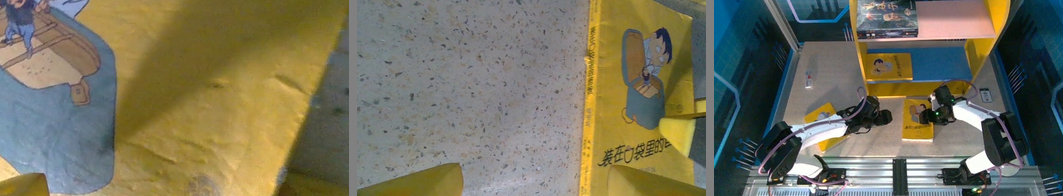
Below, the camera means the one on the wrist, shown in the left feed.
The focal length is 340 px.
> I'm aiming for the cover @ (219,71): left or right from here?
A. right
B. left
A
